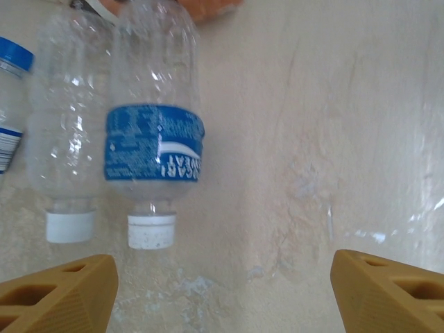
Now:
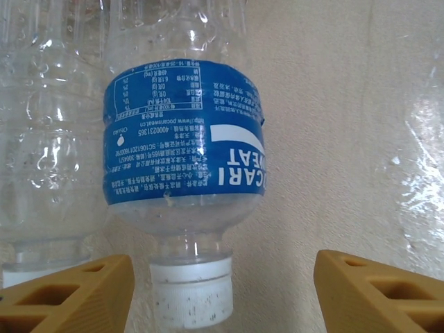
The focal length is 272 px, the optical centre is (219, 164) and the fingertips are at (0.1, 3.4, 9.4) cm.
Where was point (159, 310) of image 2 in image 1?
[130, 238]
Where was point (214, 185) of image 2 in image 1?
[159, 176]
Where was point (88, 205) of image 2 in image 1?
[95, 179]
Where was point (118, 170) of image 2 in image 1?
[110, 163]
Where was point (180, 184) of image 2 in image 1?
[141, 174]
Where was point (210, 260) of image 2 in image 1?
[159, 215]
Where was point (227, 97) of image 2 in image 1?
[172, 127]
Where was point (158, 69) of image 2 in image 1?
[134, 111]
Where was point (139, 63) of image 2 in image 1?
[125, 103]
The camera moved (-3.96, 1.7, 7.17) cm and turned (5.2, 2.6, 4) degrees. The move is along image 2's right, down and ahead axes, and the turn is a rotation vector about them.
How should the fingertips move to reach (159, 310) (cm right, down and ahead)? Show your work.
In image 1: (130, 238)
Lens distortion: small
Without the rotation = (130, 238) rotated by (-5.2, -2.6, -4) degrees = (120, 274)
Parallax in x = 120 - 159 = -39 px
Pixels from centre = 120 - 219 = -99 px
Depth = (focal length * move right - pixels from centre * move ahead) / parallax = (272 * (-3.96) - (-99) * 7.17) / (-39) = (-1077.12 - (-709.83)) / (-39) = -367.29 / (-39) = 9.4 cm
Right of the camera = (x - centre x) * depth / focal length = (159 - 219) * 9.4 / 272 = -2.1 cm
Down from the camera = (y - centre y) * depth / focal length = (310 - 164) * 9.4 / 272 = 5.0 cm
Offset = (right, down, depth) - fingertips = (-2.1, 5.0, 9.4) - (0.1, 3.4, 9.4) = (-2.2, 1.6, 0.0) cm
Between the fingers? maybe
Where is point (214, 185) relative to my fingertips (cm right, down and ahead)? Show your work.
In image 1: (159, 176)
Lens distortion: small
Without the rotation = (159, 176) rotated by (-5.2, -2.6, -4) degrees = (147, 206)
Parallax in x = 147 - 214 = -67 px
Pixels from centre = 147 - 219 = -72 px
Depth = (focal length * move right - pixels from centre * move ahead) / parallax = (272 * (-3.96) - (-72) * 7.17) / (-67) = (-1077.12 - (-516.24)) / (-67) = -560.88 / (-67) = 8.4 cm
Right of the camera = (x - centre x) * depth / focal length = (214 - 219) * 8.4 / 272 = -0.2 cm
Down from the camera = (y - centre y) * depth / focal length = (185 - 164) * 8.4 / 272 = 0.6 cm
Offset = (right, down, depth) - fingertips = (-0.2, 0.6, 8.4) - (0.1, 3.4, 9.4) = (-0.3, -2.8, -1.0) cm
Between the fingers? no
